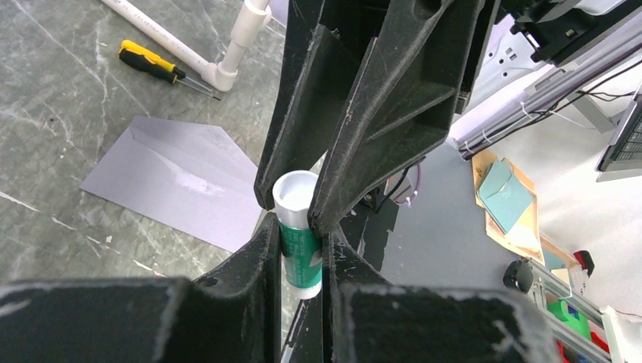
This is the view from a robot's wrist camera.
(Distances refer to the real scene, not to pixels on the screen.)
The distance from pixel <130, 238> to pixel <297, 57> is 37.6 cm.
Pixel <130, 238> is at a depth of 39.8 cm.
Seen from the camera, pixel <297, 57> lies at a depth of 11.8 cm.
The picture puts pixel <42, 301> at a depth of 3.3 cm.
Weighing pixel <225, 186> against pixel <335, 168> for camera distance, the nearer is pixel <335, 168>.
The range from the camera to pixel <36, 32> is 45.8 cm.
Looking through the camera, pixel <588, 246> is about 132.4 cm away.
